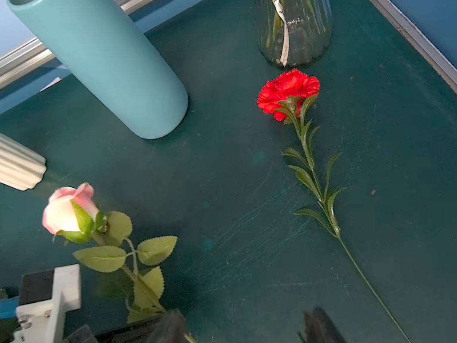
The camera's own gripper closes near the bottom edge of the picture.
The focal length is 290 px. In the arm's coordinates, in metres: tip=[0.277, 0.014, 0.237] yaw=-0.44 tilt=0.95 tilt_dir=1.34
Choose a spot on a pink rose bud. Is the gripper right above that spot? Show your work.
Pink rose bud: pixel (71, 208)
Where the gripper would land: (302, 324)
Offset right in the picture ≈ -0.230 m
Offset up in the picture ≈ 0.103 m
Picture right, in the arm's axes = (cos(yaw), sin(yaw)) = (cos(-0.44), sin(-0.44)) = (0.905, -0.426)
Picture up, in the arm's axes = (-sin(yaw), cos(yaw)) = (0.426, 0.905)
Move = offset right · picture right + offset up · picture up = -0.230 · (0.905, -0.426) + 0.103 · (0.426, 0.905) = (-0.164, 0.191) m
New position = tip + move = (0.277, 0.014) + (-0.164, 0.191) = (0.113, 0.205) m
Length of the move = √((-0.164)² + 0.191²) = 0.252 m
Lined up (within 0.02 m)? 0.252 ≥ 0.02, so no
